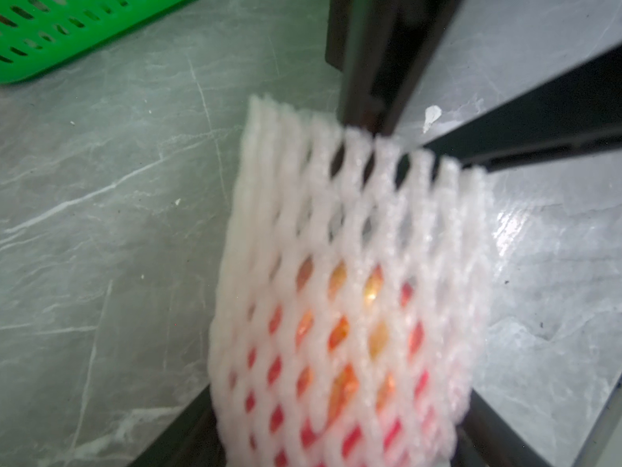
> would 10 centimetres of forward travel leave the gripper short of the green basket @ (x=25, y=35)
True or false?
false
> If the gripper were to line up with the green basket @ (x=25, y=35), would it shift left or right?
left
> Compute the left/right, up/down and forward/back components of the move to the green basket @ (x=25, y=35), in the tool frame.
left by 13.9 centimetres, up by 10.8 centimetres and forward by 7.9 centimetres
